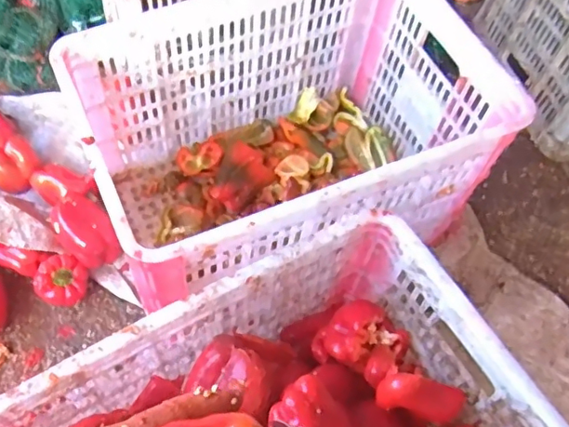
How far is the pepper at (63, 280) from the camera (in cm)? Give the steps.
Endpoints: (32, 280), (89, 280)
Physical size ≈ 8.7 cm
Size in the image = 89 - 32 = 57 px
Focal length ≈ 560 px
Depth = focal length × physical size / size in the image = 560 × 8.7 / 57 = 85.5 cm
